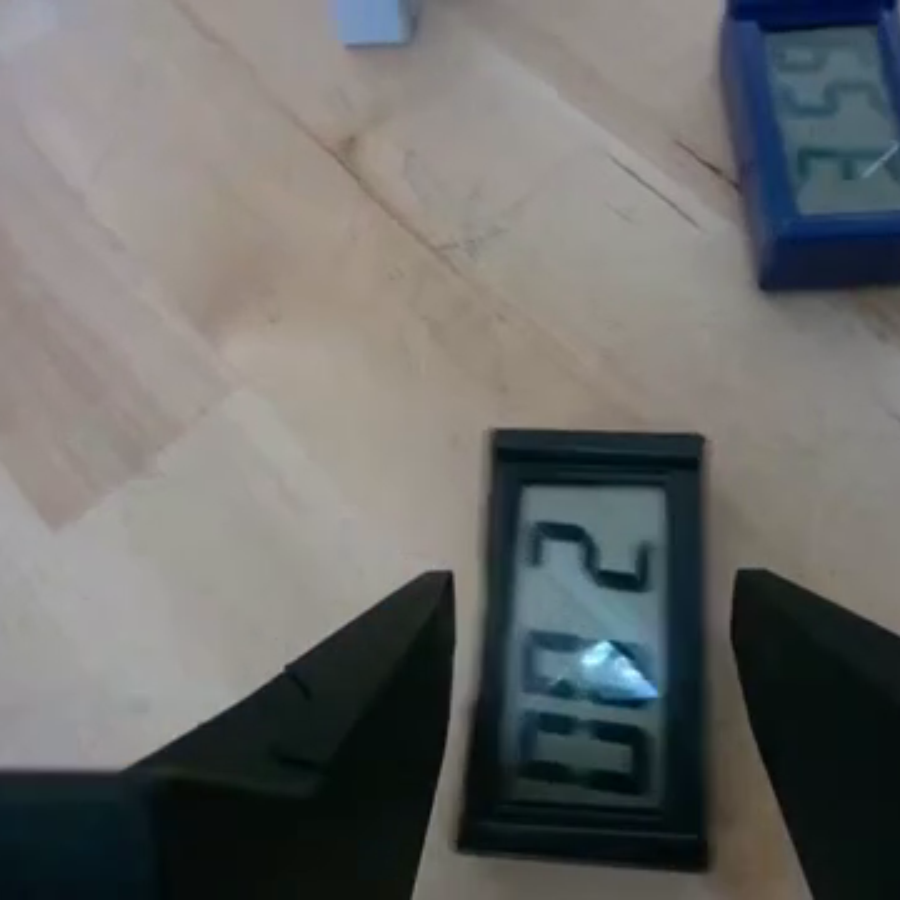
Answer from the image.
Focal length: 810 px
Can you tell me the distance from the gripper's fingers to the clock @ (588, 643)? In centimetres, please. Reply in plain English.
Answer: From the end effector fingertips to the clock @ (588, 643) it is 0.9 centimetres.
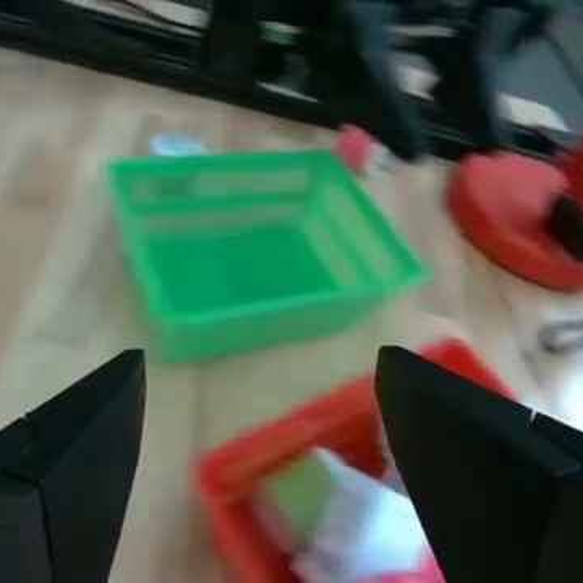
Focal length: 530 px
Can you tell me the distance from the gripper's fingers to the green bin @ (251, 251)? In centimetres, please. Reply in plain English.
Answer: From the end effector fingertips to the green bin @ (251, 251) it is 23.7 centimetres.
